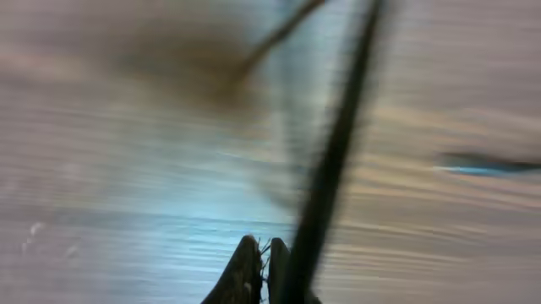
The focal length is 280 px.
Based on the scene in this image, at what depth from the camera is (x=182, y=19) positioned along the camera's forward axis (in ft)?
0.35

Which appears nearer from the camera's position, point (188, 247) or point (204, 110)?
point (204, 110)

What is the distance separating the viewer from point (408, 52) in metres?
0.12

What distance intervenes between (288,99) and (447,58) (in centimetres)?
7.5

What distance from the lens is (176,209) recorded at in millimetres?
135

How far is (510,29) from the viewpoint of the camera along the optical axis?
0.12 meters

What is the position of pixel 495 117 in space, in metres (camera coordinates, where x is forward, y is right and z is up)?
(0.135, 0.114, 0.016)

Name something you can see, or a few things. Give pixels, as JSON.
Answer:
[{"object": "blurred cable", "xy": [339, 144]}]

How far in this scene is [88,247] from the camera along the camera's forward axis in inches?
5.40

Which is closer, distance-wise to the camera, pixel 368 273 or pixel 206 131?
pixel 206 131

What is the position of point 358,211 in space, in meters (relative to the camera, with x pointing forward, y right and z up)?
(0.146, 0.048, -0.032)

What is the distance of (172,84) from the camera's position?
115 mm

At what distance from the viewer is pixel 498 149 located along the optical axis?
0.465 feet

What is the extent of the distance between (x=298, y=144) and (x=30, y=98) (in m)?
0.12

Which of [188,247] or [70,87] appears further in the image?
[188,247]

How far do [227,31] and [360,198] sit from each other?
0.10 meters

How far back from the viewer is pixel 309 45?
11.5 cm

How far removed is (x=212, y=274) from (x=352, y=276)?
0.08 meters
